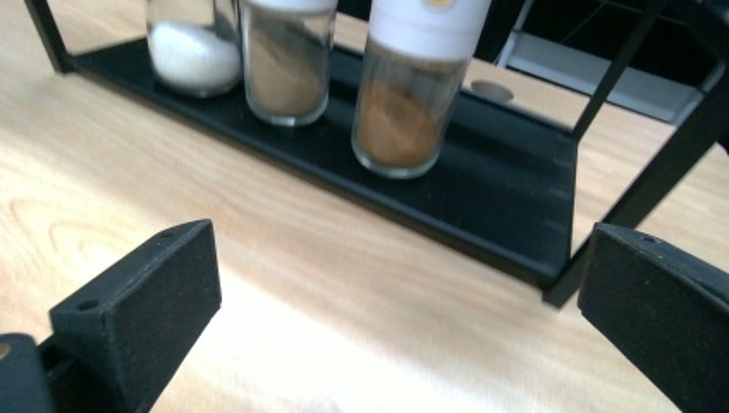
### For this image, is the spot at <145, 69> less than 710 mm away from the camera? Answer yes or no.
Yes

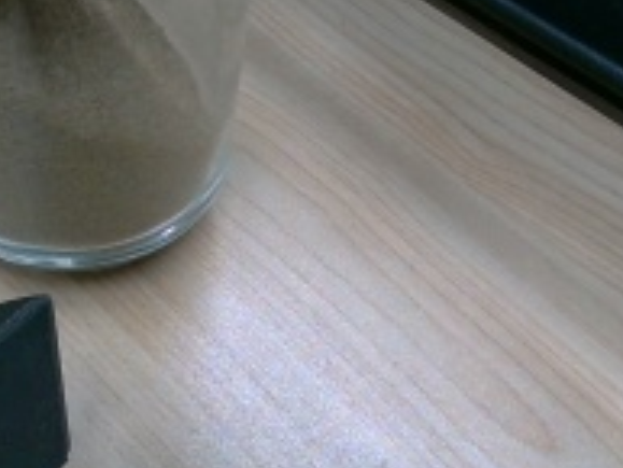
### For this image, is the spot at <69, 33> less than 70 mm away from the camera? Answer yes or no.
No

